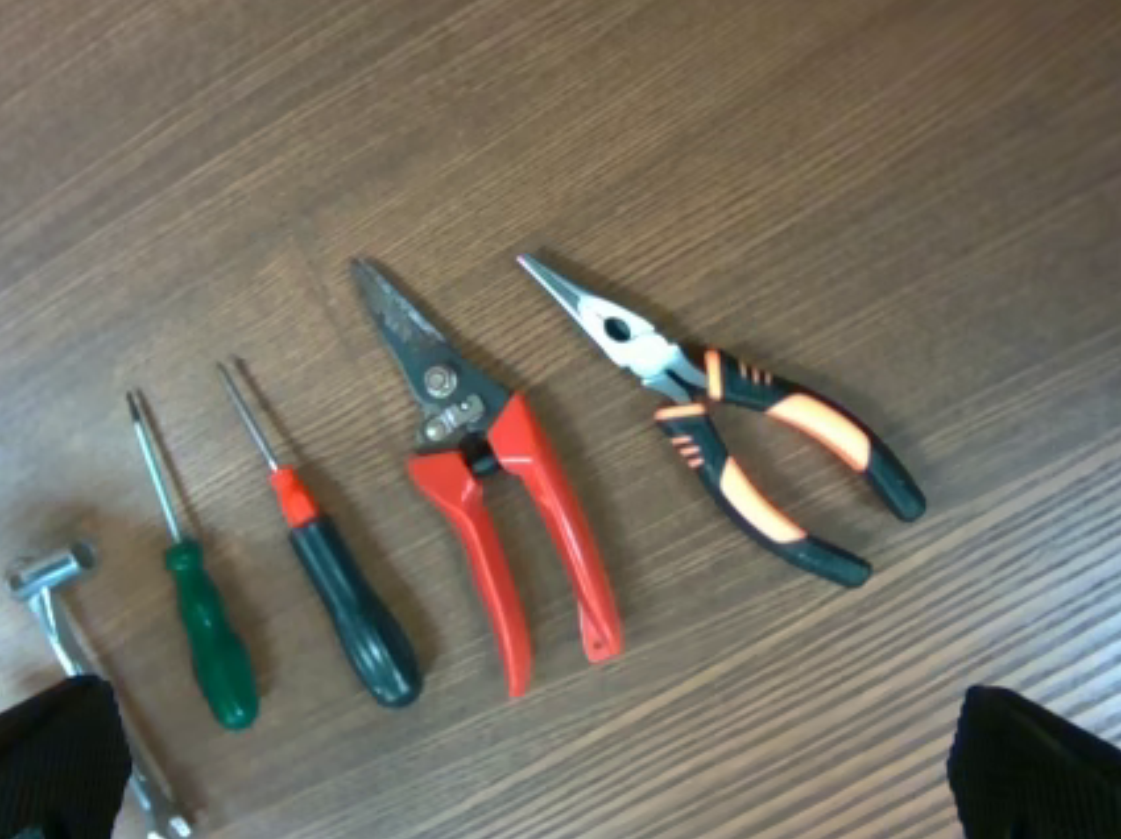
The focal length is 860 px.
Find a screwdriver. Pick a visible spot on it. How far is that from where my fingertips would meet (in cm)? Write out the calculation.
Where the fingertips would meet: at (536, 722), depth ≈ 9.5 cm
Screwdriver: at (214, 645), depth ≈ 31.9 cm
Forward = object depth - fingertip depth = 31.9 - 9.5 = 22.4 cm
Right of the fingertips ≈ -12.1 cm
Down from the fingertips ≈ 5.4 cm
Straight-line distance = √(forward² + right² + down²) = √(22.4² + (-12.1)² + 5.4²) = 26.0 cm
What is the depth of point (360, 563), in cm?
32.8
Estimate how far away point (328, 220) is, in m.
0.334
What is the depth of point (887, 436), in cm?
30.4
